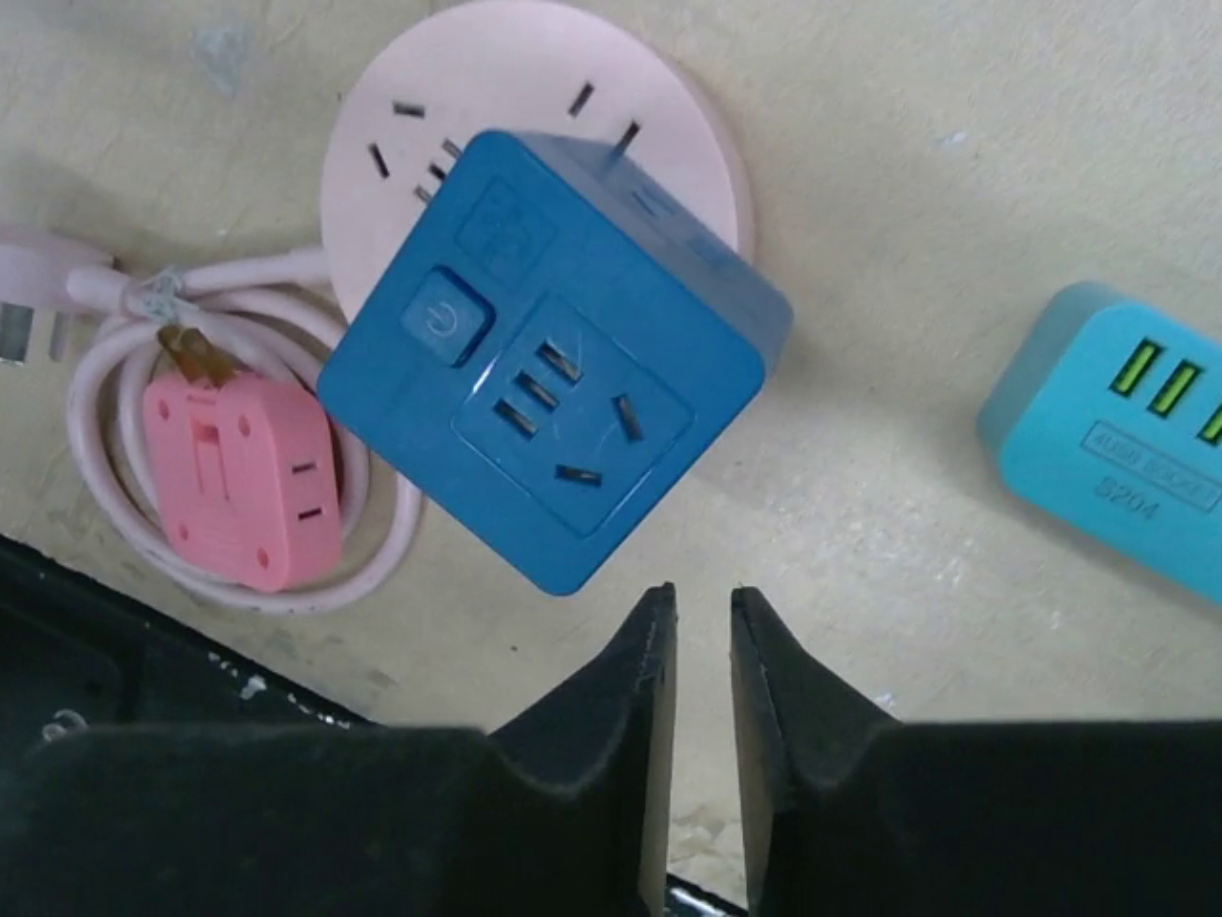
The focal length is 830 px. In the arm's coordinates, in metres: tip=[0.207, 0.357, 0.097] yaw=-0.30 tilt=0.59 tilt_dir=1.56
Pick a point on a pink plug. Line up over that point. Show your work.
Pink plug: pixel (243, 457)
Spot straight below the gripper: (765, 491)
Offset right in the image ≈ -0.132 m
Offset up in the image ≈ 0.011 m
Image right, in the arm's axes = (cos(yaw), sin(yaw)) = (cos(-0.30), sin(-0.30)) = (0.955, -0.296)
Image up, in the arm's axes = (-sin(yaw), cos(yaw)) = (0.296, 0.955)
Move = offset right · image right + offset up · image up = -0.132 · (0.955, -0.296) + 0.011 · (0.296, 0.955) = (-0.123, 0.050) m
Goal = tip + move = (0.207, 0.357) + (-0.123, 0.050) = (0.084, 0.407) m
Length of the move = √((-0.123)² + 0.050²) = 0.133 m
Lined up before the move (within 0.02 m)? 0.133 ≥ 0.02, so no
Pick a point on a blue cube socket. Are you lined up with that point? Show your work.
Blue cube socket: pixel (562, 344)
Spot straight below the gripper: (765, 491)
Offset right in the image ≈ -0.022 m
Offset up in the image ≈ 0.048 m
Image right, in the arm's axes = (cos(yaw), sin(yaw)) = (cos(-0.30), sin(-0.30)) = (0.955, -0.296)
Image up, in the arm's axes = (-sin(yaw), cos(yaw)) = (0.296, 0.955)
Move = offset right · image right + offset up · image up = -0.022 · (0.955, -0.296) + 0.048 · (0.296, 0.955) = (-0.007, 0.052) m
Goal = tip + move = (0.207, 0.357) + (-0.007, 0.052) = (0.200, 0.409) m
Length of the move = √((-0.007)² + 0.052²) = 0.052 m
Lined up (within 0.02 m)? 0.052 ≥ 0.02, so no
